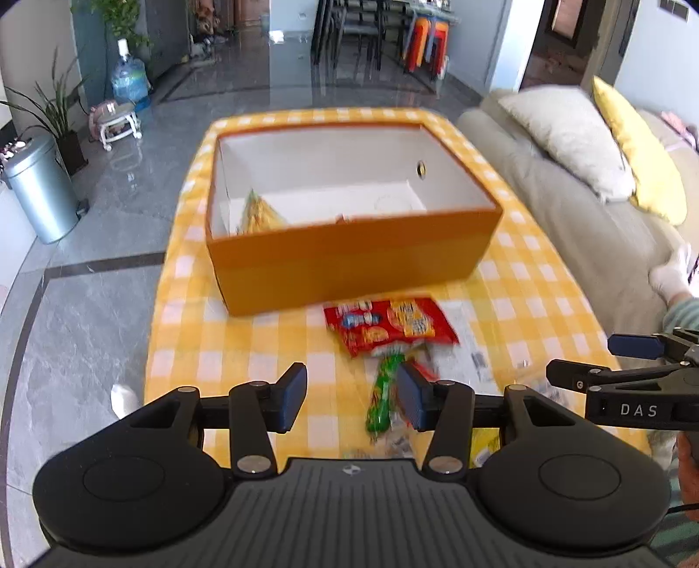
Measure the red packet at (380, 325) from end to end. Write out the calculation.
Physical size ≈ 11.5 cm
Endpoints: (333, 332), (446, 317)
Size in the image = √((446 − 333)² + (332 − 317)²) = 114 px
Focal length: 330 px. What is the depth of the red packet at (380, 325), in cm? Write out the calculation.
Depth = focal length × physical size ÷ size in the image = 330 × 11.5 ÷ 114 = 33.3 cm
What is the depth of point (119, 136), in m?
1.316
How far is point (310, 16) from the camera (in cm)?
319.3
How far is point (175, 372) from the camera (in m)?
0.288
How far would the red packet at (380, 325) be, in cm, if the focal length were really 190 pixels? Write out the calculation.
Depth = focal length × physical size ÷ size in the image = 190 × 11.5 ÷ 114 = 19.2 cm
